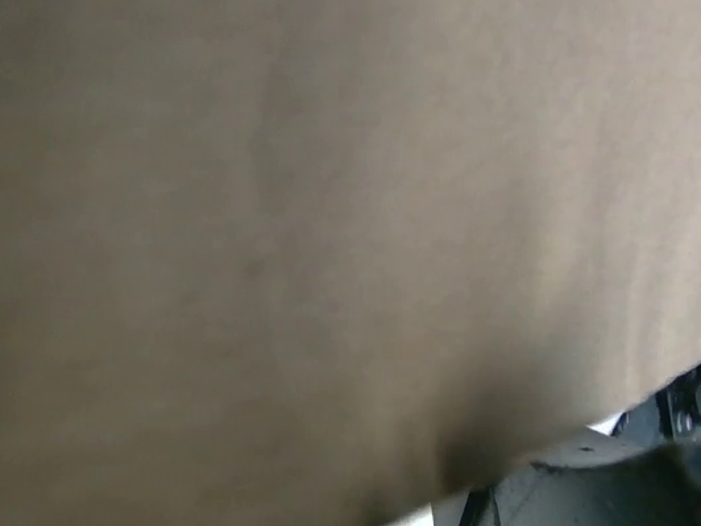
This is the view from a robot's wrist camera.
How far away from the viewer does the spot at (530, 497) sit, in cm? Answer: 4.9 centimeters.
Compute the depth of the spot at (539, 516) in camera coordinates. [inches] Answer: It's about 2.0 inches away.
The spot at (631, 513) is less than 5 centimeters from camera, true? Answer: yes
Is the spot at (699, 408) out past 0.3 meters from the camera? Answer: yes
